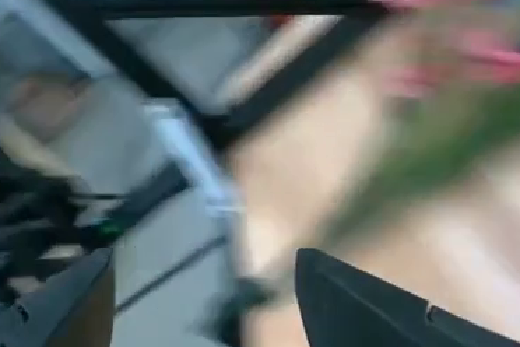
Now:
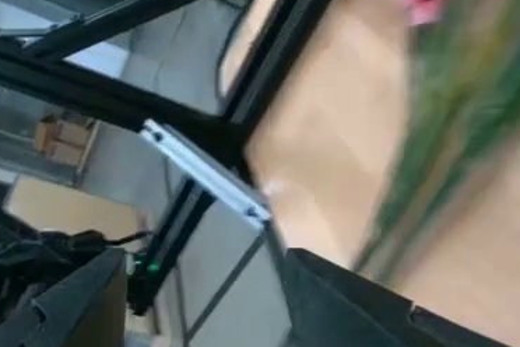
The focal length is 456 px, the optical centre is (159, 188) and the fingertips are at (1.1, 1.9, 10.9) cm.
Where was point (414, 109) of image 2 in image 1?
[381, 158]
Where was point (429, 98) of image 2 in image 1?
[395, 152]
